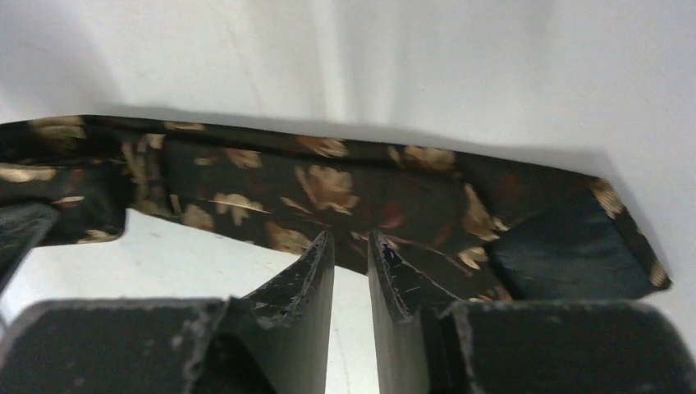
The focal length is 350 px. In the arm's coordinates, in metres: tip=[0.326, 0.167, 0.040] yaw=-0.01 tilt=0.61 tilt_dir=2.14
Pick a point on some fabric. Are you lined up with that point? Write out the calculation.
Fabric: at (262, 186)
Where the gripper would land, going straight down: (369, 214)
Error right in the image ≈ -0.058 m
Error up in the image ≈ 0.008 m
Image right, in the arm's axes = (cos(yaw), sin(yaw)) = (cos(-0.01), sin(-0.01)) = (1.000, -0.010)
Image up, in the arm's axes = (-sin(yaw), cos(yaw)) = (0.010, 1.000)
Move = error right · image right + error up · image up = -0.058 · (1.000, -0.010) + 0.008 · (0.010, 1.000) = (-0.058, 0.009) m
Goal = tip + move = (0.326, 0.167) + (-0.058, 0.009) = (0.268, 0.176) m
Distance to move = √((-0.058)² + 0.009²) = 0.059 m
Lined up (within 0.02 m)? 0.059 ≥ 0.02, so no
